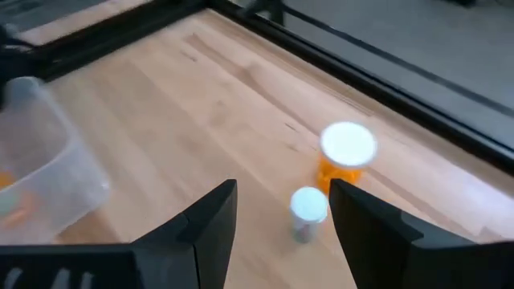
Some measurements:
Q: Does the white cap @ [347, 152] appear somewhere other than left of the photo's centre?
A) no
B) yes
A: B)
Q: If a scanner read this picture from top to bottom, which of the white cap @ [347, 152] or the smaller pale bottle @ [307, 210] would get scanned last?
A) the smaller pale bottle
B) the white cap
A: A)
